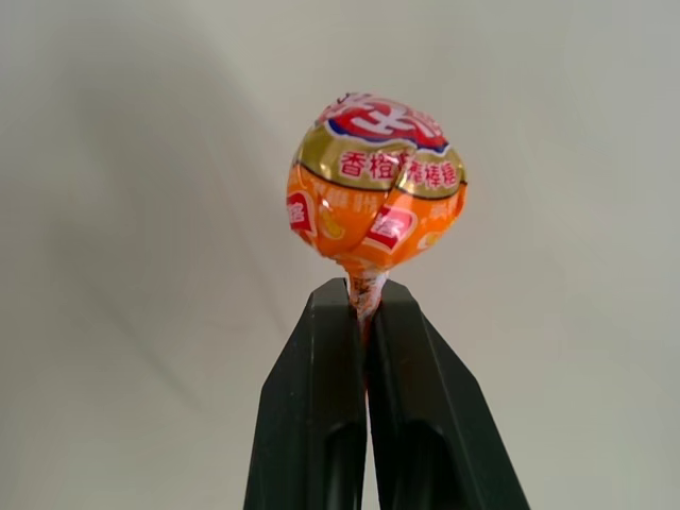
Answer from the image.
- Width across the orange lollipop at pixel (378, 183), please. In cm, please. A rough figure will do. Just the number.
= 3
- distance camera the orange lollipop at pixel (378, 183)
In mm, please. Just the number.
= 68
